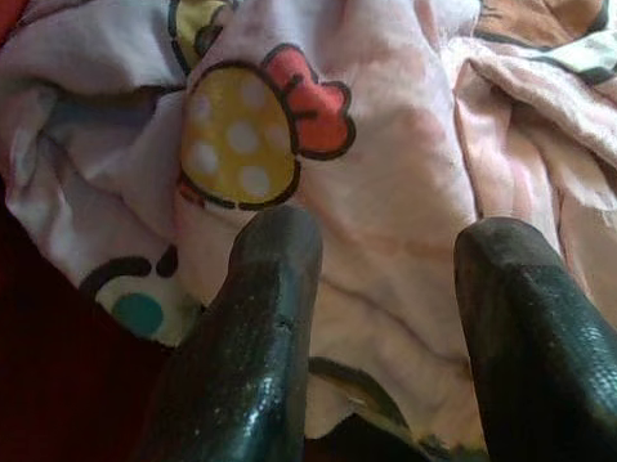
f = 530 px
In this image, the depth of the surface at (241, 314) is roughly 6.5 cm.
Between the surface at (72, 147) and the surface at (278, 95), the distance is 11.1 cm.
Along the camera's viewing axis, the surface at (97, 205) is 26.1 cm out.
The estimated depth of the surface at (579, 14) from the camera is 38.1 cm.
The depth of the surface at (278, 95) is 22.6 cm.
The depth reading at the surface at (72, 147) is 26.2 cm.
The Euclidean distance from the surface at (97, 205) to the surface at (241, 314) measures 22.0 cm.
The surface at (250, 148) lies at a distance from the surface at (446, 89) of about 10.0 cm.
